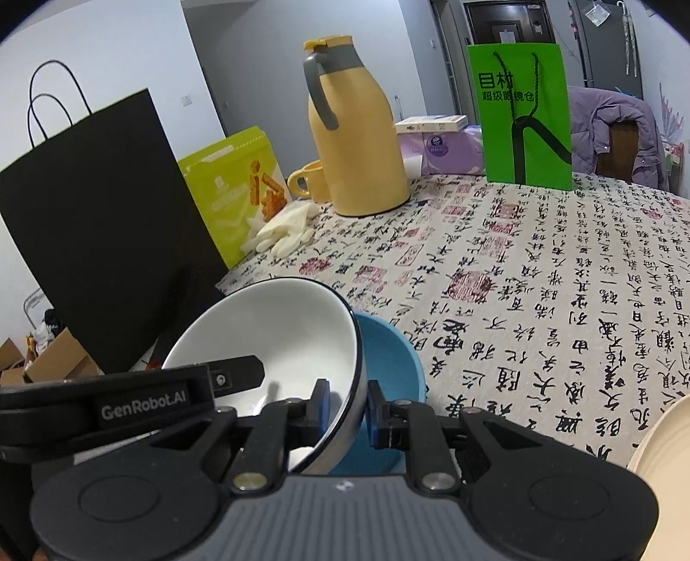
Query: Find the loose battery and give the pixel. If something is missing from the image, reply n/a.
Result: n/a
Query: Locate a blue bowl and estimate the distance from the camera (metres). If something is missing from the image, reply n/a.
Result: (x=388, y=358), 0.200 meters
Query: From the camera's point of view, which is nearer: the point at (x=547, y=154) or the point at (x=507, y=367)?
Result: The point at (x=507, y=367)
Query: Please report the distance between the lens and the black paper bag @ (x=108, y=242). (in metres)
If something is missing from the image, reply n/a.
Result: 0.321 meters
Query: Depth-wise, which is further back, the point at (x=280, y=89) or the point at (x=297, y=375)?
Result: The point at (x=280, y=89)
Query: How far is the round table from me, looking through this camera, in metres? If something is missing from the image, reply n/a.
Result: n/a
